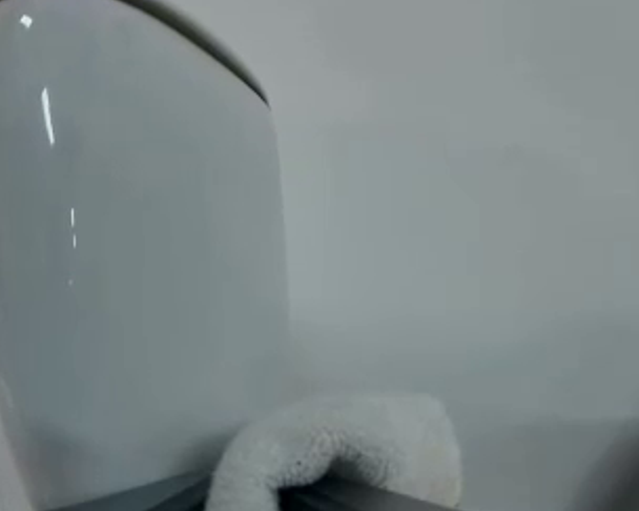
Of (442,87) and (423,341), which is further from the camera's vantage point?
(423,341)

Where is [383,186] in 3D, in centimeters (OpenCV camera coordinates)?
(7.2, -7.7, 36.3)

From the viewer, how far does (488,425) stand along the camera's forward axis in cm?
38.4

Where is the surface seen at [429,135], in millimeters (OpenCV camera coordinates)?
(121, -130, 347)

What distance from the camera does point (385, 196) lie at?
36.4 cm

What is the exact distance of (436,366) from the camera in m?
0.383

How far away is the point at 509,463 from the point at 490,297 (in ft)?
0.854

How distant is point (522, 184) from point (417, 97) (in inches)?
5.71

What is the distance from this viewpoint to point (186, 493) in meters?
0.068

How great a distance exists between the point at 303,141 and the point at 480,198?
0.204 metres

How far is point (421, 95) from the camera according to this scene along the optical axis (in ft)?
1.122

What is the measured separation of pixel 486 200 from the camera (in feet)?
1.144

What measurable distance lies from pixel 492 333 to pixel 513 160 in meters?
0.195

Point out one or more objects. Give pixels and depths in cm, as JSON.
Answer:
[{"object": "cloth", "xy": [295, 478], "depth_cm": 7.9}]

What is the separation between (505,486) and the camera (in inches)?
15.44

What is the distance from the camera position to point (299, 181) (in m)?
0.375
